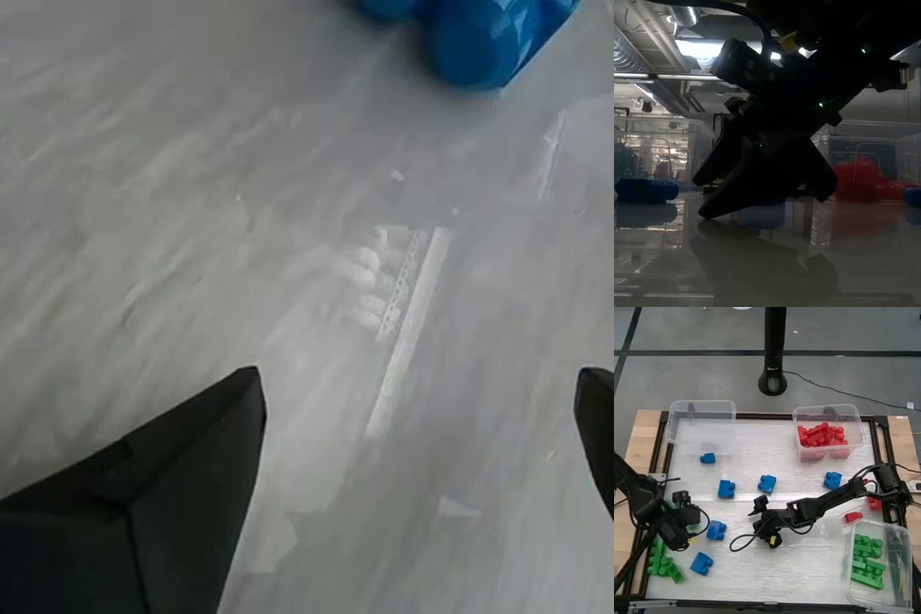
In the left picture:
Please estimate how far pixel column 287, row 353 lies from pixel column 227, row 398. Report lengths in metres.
around 0.030 metres
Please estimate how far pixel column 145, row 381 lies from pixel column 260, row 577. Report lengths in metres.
around 0.043 metres
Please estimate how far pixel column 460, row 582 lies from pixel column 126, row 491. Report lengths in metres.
around 0.083 metres
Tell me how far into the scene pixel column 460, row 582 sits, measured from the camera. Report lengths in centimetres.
around 11.4 centimetres
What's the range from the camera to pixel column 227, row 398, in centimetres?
around 9.1 centimetres
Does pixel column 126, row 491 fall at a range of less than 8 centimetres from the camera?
yes
